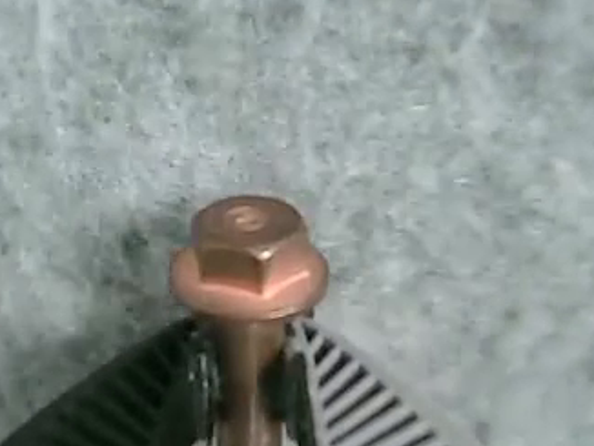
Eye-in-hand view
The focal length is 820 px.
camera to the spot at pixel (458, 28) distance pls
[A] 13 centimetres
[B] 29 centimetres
A
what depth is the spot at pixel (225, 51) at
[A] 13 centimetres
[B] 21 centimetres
A
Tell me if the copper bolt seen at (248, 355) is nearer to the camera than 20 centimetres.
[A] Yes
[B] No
A
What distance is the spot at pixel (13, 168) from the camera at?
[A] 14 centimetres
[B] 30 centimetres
A
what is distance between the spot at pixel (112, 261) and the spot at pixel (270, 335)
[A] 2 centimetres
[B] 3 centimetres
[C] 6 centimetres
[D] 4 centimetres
D
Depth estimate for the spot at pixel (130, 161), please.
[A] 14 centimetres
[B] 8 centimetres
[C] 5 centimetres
A
